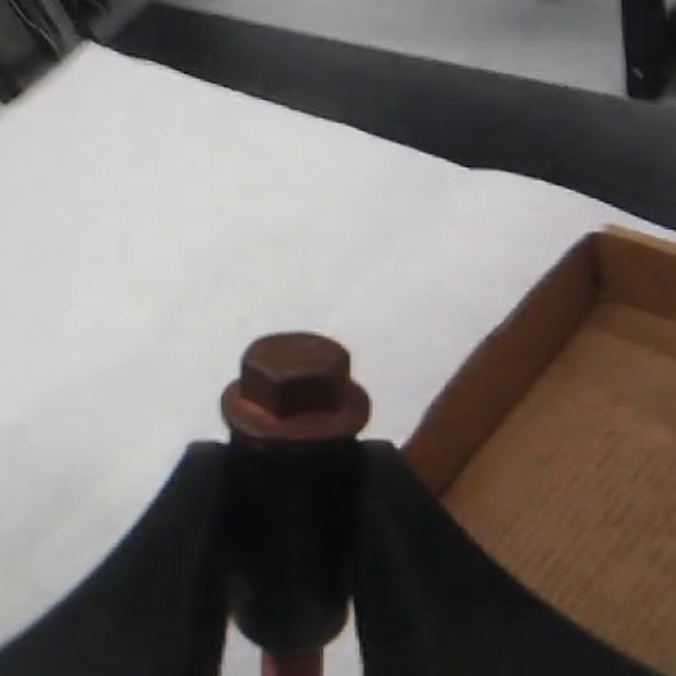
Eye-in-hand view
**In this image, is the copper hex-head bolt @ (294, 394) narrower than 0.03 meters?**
yep

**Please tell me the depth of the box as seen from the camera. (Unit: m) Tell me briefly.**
The camera sees the box at a depth of 0.302 meters.

